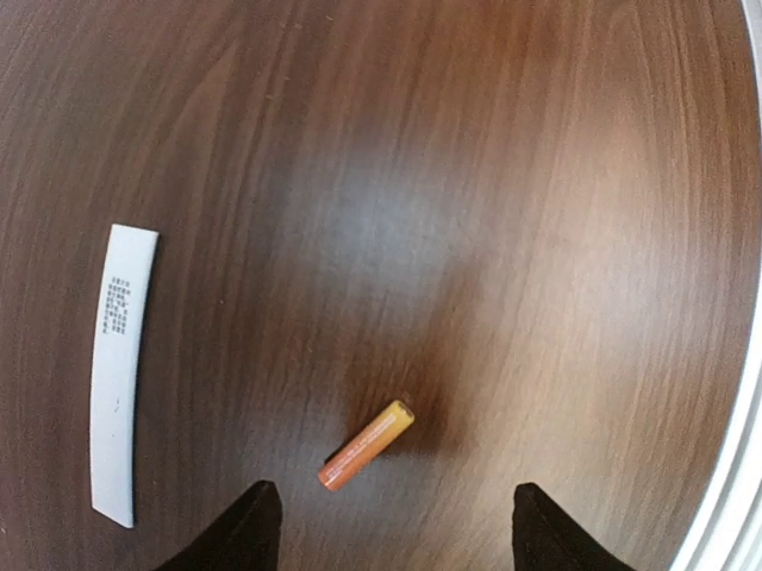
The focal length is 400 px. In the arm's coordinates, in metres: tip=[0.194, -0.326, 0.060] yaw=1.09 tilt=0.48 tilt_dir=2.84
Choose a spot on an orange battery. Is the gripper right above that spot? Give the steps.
Orange battery: at (367, 446)
Spot straight below the gripper: (408, 443)
Offset right in the image ≈ -0.014 m
Offset up in the image ≈ 0.002 m
Image right, in the arm's axes = (cos(yaw), sin(yaw)) = (cos(1.09), sin(1.09)) = (0.462, 0.887)
Image up, in the arm's axes = (-sin(yaw), cos(yaw)) = (-0.887, 0.462)
Move = offset right · image right + offset up · image up = -0.014 · (0.462, 0.887) + 0.002 · (-0.887, 0.462) = (-0.008, -0.011) m
Goal = tip + move = (0.194, -0.326) + (-0.008, -0.011) = (0.186, -0.337) m
Length of the move = √((-0.008)² + (-0.011)²) = 0.014 m
Lined up (within 0.02 m)? 0.014 < 0.02, so yes
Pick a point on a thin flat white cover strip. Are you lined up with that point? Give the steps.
Thin flat white cover strip: at (119, 376)
Spot straight below the gripper: (408, 443)
Offset right in the image ≈ -0.132 m
Offset up in the image ≈ 0.019 m
Image right, in the arm's axes = (cos(yaw), sin(yaw)) = (cos(1.09), sin(1.09)) = (0.462, 0.887)
Image up, in the arm's axes = (-sin(yaw), cos(yaw)) = (-0.887, 0.462)
Move = offset right · image right + offset up · image up = -0.132 · (0.462, 0.887) + 0.019 · (-0.887, 0.462) = (-0.078, -0.108) m
Goal = tip + move = (0.194, -0.326) + (-0.078, -0.108) = (0.116, -0.434) m
Length of the move = √((-0.078)² + (-0.108)²) = 0.133 m
Lined up (within 0.02 m)? 0.133 ≥ 0.02, so no
